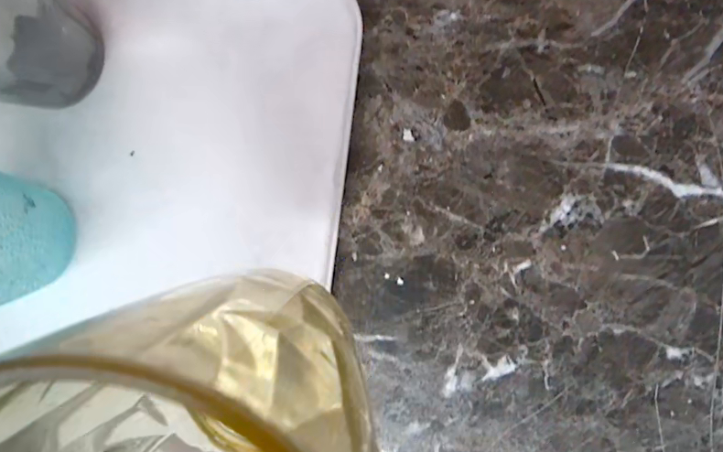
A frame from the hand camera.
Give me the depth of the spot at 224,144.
14.3 inches

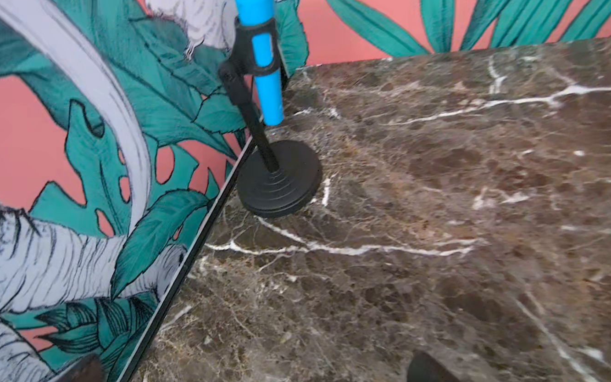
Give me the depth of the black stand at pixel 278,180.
14.9 inches

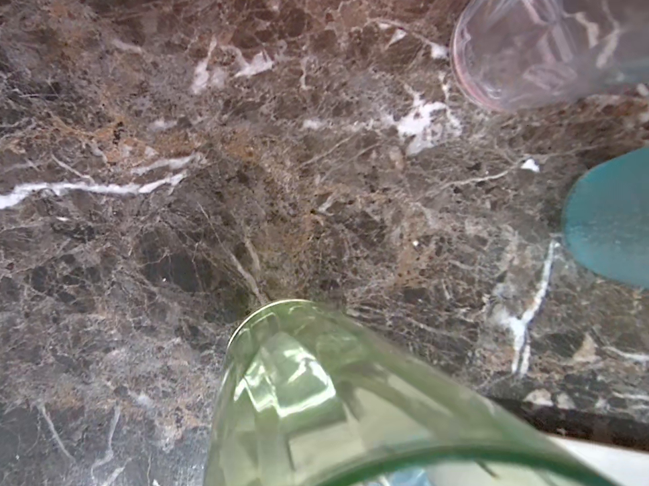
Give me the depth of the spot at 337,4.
10.1 inches

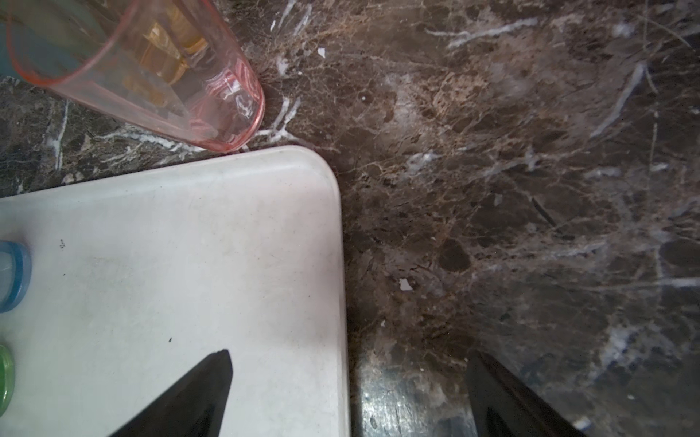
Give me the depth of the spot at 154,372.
6.7 inches

